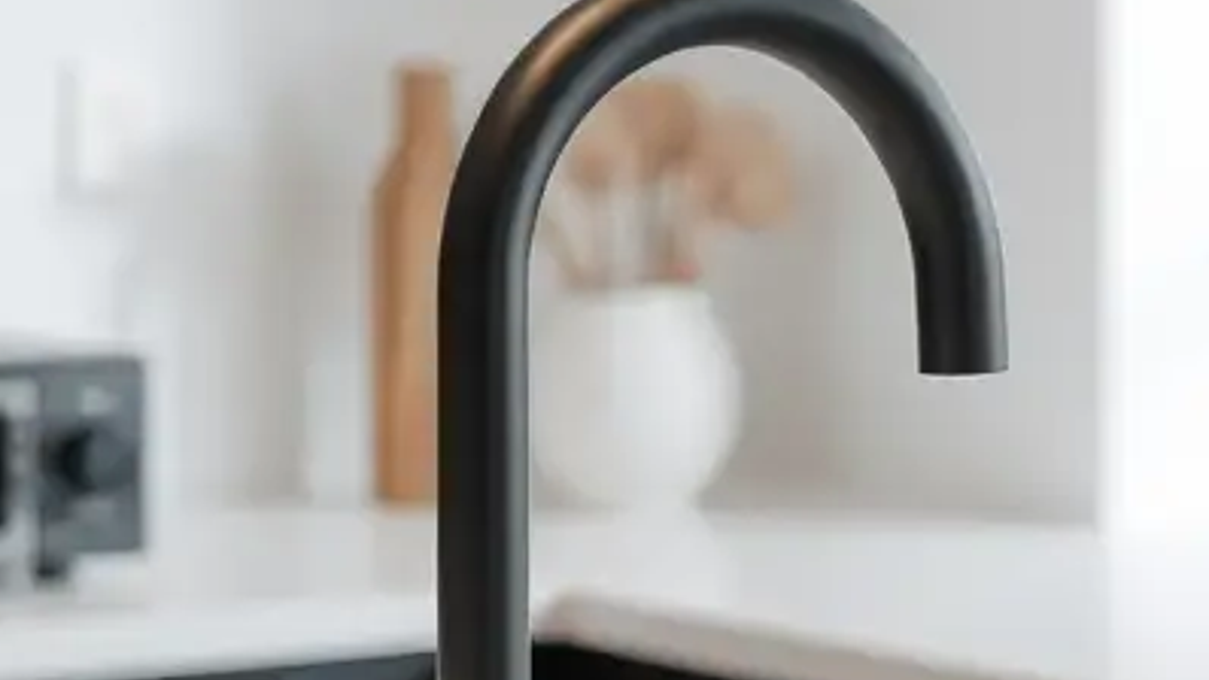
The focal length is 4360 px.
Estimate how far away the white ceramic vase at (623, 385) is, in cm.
385.5
